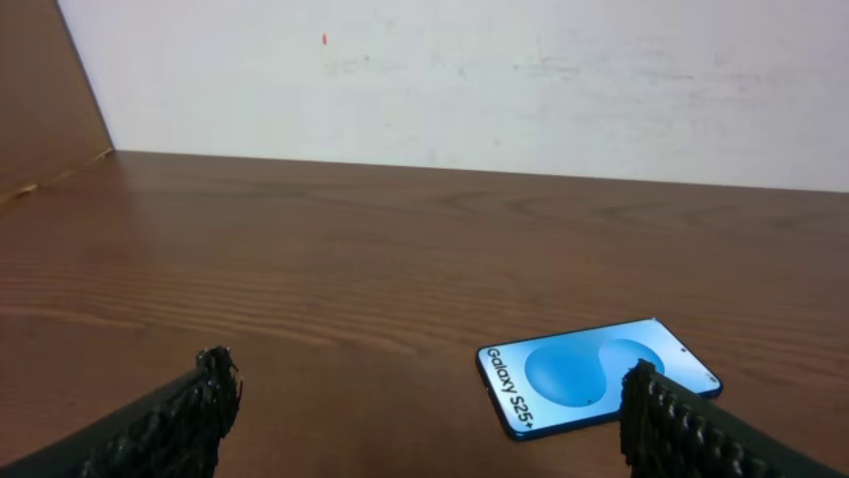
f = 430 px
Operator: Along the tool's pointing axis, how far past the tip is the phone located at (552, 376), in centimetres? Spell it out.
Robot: fifteen centimetres
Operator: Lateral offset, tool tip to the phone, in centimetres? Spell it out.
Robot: right: nine centimetres
